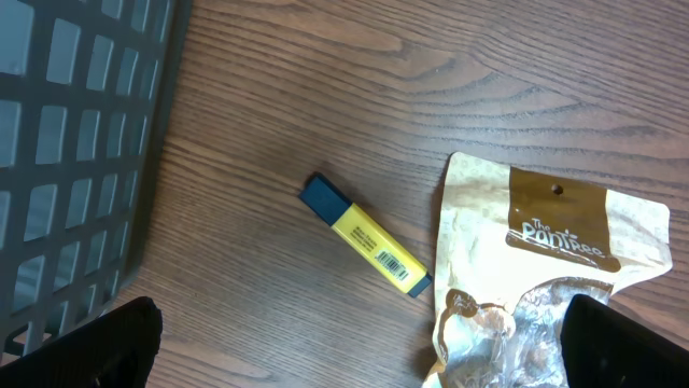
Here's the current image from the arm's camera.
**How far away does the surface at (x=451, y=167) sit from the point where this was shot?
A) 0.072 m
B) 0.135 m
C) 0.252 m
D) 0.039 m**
C

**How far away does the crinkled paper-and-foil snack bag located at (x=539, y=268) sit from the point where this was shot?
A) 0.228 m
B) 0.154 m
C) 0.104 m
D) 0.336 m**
A

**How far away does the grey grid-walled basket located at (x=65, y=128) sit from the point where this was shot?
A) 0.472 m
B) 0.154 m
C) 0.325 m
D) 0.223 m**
B

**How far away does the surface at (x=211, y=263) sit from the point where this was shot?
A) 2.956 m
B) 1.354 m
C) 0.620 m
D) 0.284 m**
D

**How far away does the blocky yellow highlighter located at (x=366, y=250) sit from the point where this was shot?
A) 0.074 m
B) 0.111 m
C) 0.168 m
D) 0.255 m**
D

